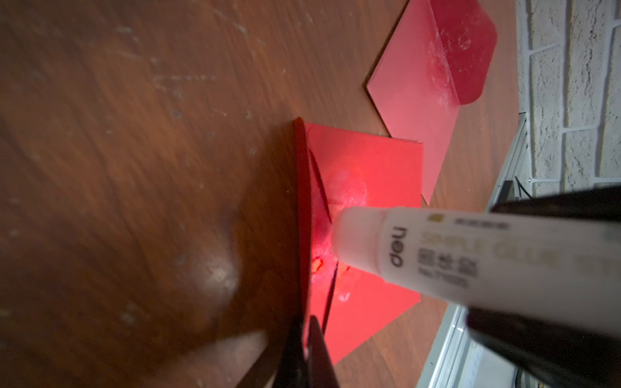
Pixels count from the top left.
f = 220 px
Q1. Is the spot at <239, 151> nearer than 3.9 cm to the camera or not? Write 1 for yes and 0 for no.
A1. 0

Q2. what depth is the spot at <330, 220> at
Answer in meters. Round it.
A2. Roughly 0.10 m

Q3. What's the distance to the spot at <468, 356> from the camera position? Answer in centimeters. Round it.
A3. Roughly 26 cm

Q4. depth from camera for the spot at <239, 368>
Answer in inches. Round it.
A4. Roughly 3 in

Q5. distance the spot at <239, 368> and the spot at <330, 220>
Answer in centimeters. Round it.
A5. Roughly 7 cm

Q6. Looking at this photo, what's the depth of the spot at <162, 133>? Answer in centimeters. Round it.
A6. Roughly 6 cm

